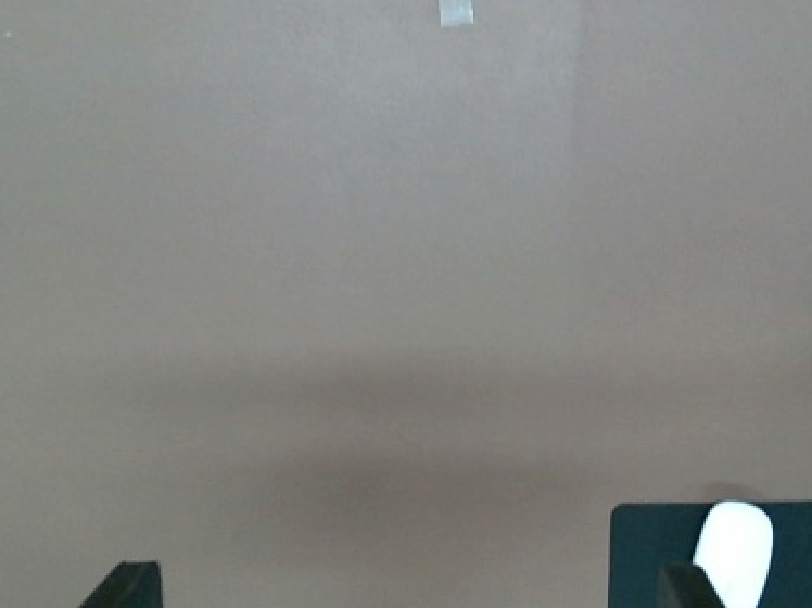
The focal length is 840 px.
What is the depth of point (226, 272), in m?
0.63
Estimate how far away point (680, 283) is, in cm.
64.6
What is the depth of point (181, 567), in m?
0.66
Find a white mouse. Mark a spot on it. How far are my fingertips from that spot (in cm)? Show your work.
Where the fingertips would meet: pixel (412, 583), depth ≈ 16.4 cm
White mouse: pixel (734, 539), depth ≈ 65.8 cm
Ahead = object depth − fingertip depth = 65.8 − 16.4 = 49.4 cm
Right of the fingertips ≈ 22.2 cm
Down from the fingertips ≈ 15.3 cm
Straight-line distance = √(ahead² + right² + down²) = √(49.4² + 22.2² + 15.3²) = 56.3 cm
